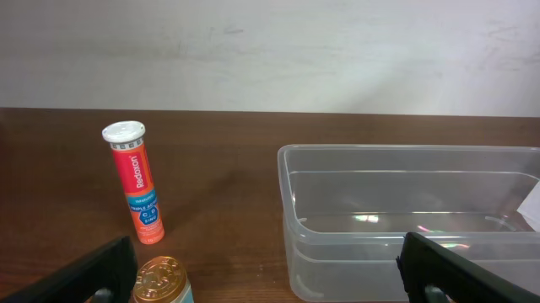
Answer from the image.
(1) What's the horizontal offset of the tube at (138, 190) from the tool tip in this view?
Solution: Approximately 12.7 cm to the left.
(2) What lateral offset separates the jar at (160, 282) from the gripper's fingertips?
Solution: 8.4 cm to the left to line up with the jar at (160, 282).
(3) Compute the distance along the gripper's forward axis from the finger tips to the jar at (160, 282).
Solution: The jar at (160, 282): 7.2 cm.
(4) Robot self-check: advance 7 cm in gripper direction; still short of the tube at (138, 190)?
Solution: yes
